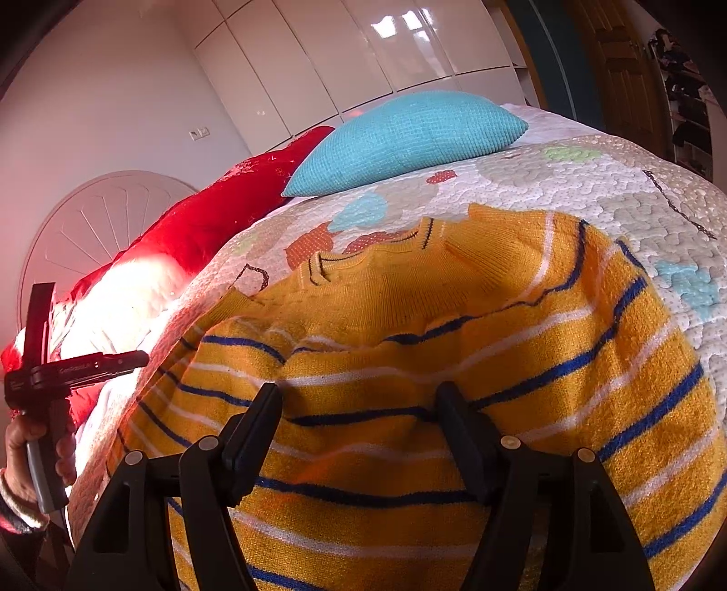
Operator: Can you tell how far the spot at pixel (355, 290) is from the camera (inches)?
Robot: About 7.6 in.
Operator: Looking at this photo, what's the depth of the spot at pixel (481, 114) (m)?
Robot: I'd say 0.307 m.
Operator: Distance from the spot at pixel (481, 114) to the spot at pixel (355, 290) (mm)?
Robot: I get 353 mm.
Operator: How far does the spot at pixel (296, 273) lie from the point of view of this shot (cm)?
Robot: Around 28.1 cm.
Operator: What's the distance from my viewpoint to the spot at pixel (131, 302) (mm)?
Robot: I'd say 423 mm.
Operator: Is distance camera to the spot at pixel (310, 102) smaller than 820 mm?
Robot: nope
